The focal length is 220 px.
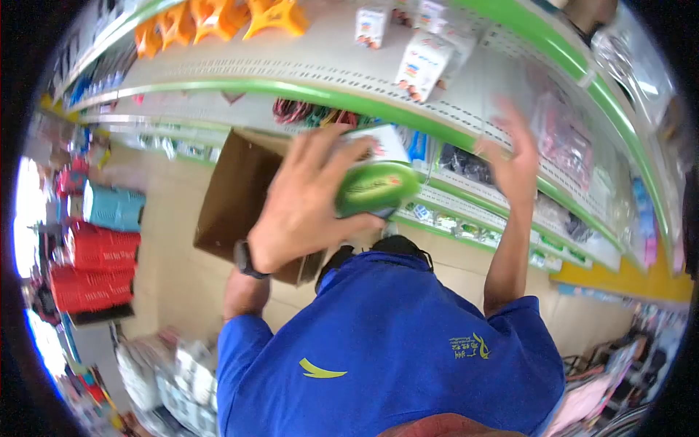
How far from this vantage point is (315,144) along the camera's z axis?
218 mm

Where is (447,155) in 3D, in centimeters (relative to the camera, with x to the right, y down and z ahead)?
(28.2, -21.5, 64.7)

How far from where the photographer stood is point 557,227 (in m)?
0.728

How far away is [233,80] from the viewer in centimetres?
36.4

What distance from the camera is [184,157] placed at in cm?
156.0

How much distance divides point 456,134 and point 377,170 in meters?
0.269

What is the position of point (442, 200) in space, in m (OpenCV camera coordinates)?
(0.437, -0.119, 1.097)

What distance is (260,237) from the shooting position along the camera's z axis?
220mm

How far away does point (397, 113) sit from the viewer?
0.376 m

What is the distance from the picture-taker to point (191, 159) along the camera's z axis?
1564 millimetres

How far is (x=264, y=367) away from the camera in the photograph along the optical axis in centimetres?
20.6

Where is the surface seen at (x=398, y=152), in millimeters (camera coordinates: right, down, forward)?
(48, -84, 253)

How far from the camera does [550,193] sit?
395mm

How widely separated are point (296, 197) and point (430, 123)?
1.061ft

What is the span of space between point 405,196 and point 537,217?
90.3 cm
